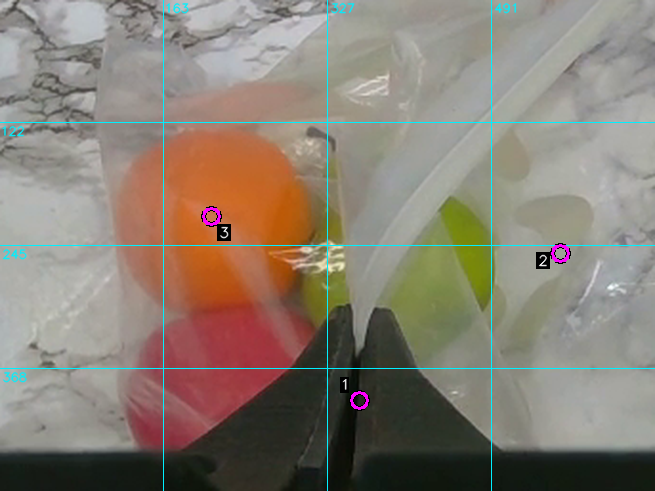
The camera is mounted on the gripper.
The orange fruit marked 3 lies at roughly 265 millimeters from the camera.
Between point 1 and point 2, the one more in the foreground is point 1.
